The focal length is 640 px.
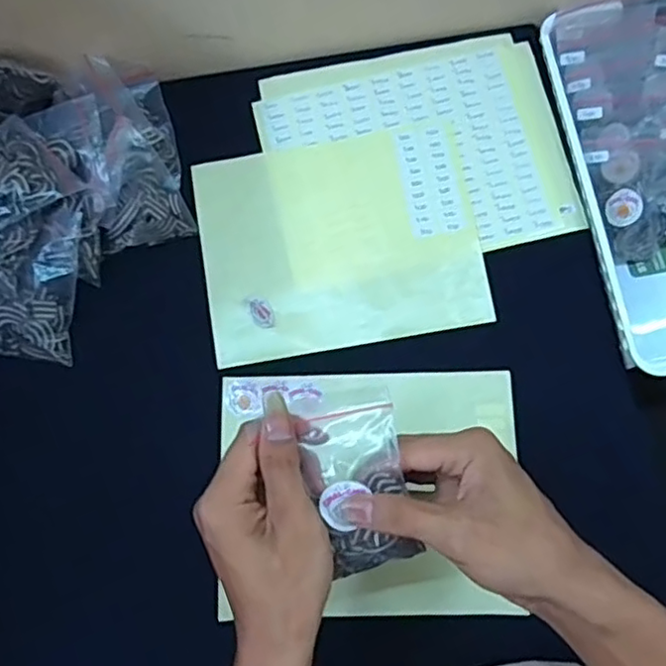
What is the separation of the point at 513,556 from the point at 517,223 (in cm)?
26.9

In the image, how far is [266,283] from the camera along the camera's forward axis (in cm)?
48.2

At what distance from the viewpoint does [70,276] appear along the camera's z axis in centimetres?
46.4

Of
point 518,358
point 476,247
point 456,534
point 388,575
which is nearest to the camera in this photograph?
point 456,534

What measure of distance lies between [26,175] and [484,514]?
14.86 inches

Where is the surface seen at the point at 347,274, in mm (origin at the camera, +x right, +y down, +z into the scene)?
(11, -45, 482)

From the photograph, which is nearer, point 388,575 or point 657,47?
point 388,575

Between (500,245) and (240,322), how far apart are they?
20.6 centimetres

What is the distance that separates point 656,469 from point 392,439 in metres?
0.31

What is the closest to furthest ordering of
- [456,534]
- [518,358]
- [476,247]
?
[456,534] < [476,247] < [518,358]

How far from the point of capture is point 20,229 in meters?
0.45

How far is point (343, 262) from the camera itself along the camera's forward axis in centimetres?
48.3

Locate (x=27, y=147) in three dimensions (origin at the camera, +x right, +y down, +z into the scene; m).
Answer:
(-0.219, -0.133, 0.457)

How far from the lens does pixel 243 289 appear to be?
48.1 centimetres

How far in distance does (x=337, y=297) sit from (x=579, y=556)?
24.6 cm

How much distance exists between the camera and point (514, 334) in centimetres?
54.6

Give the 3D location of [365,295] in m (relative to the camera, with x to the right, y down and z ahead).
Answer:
(0.024, -0.028, 0.478)

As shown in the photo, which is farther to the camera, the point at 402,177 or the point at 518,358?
the point at 518,358

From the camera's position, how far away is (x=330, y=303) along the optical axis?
0.48 metres

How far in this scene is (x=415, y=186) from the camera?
0.49 m

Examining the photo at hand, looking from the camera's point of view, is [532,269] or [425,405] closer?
[425,405]

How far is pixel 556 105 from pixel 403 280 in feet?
0.63

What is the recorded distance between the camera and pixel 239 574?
0.31 m
